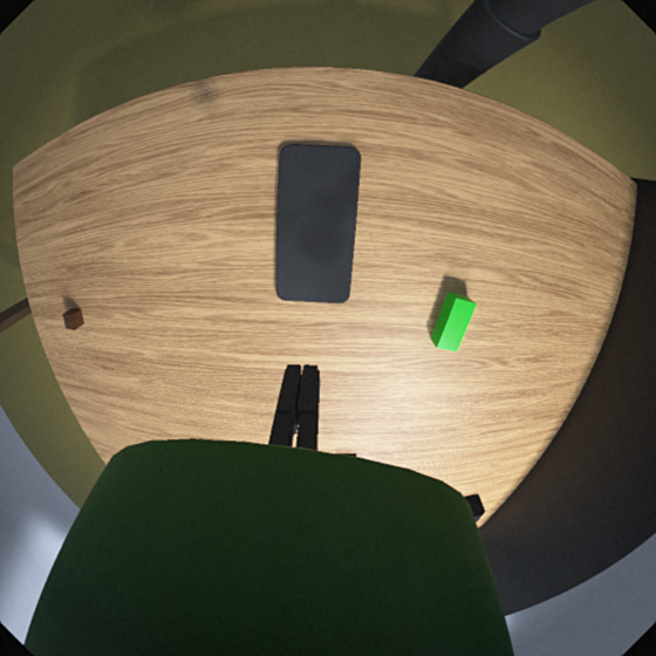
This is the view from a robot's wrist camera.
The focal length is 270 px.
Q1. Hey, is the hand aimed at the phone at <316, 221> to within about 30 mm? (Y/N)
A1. N.

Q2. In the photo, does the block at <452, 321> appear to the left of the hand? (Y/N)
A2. N.

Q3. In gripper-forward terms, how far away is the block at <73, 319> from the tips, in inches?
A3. Still 6 in.

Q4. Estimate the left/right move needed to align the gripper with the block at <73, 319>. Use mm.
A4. Maybe 358 mm left.

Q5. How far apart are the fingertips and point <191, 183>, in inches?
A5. About 10 in from point <191, 183>.

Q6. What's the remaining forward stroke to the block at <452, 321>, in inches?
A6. Approximately 6 in.

